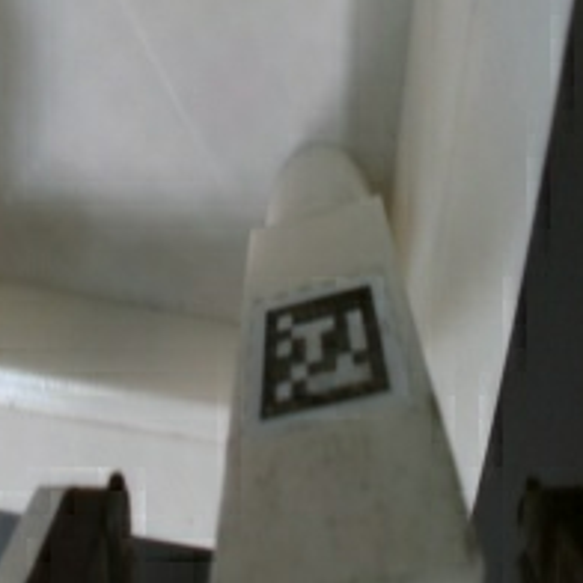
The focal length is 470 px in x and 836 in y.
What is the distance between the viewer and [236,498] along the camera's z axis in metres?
0.066

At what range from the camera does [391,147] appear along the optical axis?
0.435 ft

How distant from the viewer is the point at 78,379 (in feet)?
0.408

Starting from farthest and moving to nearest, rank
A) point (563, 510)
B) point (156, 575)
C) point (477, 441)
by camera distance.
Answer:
point (156, 575), point (477, 441), point (563, 510)

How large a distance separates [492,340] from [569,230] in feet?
0.137

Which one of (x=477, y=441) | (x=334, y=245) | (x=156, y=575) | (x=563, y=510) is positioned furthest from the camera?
(x=156, y=575)

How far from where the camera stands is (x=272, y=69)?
0.128 metres

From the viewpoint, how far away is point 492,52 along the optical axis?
10.1 cm

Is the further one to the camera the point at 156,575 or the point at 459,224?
the point at 156,575

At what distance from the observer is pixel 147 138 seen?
132 mm

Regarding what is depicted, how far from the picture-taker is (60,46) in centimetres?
12.6

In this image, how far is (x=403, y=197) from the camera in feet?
0.403

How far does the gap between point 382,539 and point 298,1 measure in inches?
3.52

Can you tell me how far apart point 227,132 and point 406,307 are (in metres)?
0.068

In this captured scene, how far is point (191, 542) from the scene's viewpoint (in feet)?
0.451

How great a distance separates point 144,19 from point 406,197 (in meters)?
0.074

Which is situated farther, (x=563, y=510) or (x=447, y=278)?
(x=447, y=278)

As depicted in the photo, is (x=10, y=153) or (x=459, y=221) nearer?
(x=459, y=221)

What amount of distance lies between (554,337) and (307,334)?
4.04 inches

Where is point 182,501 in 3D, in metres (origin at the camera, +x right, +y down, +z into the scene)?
(-0.031, 0.033, 0.134)

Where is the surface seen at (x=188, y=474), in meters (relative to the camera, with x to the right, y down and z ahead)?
(-0.028, 0.029, 0.131)

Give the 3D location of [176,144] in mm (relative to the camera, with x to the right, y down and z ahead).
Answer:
(-32, -23, 133)

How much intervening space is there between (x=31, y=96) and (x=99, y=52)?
0.069 ft
